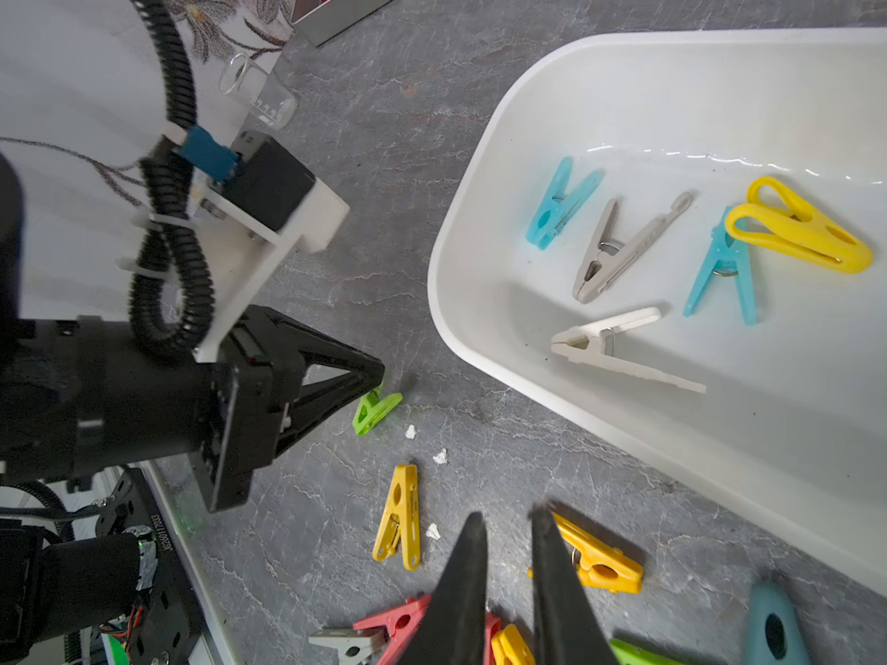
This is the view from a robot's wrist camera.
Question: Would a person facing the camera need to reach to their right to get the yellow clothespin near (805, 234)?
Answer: no

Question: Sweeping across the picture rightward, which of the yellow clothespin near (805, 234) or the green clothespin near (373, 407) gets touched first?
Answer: the green clothespin

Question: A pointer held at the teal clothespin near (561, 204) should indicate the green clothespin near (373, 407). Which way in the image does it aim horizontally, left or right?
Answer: left

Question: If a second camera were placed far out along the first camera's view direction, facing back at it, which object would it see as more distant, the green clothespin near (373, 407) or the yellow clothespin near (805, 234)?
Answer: the yellow clothespin

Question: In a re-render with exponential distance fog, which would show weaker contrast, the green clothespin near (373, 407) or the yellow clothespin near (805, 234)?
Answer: the green clothespin

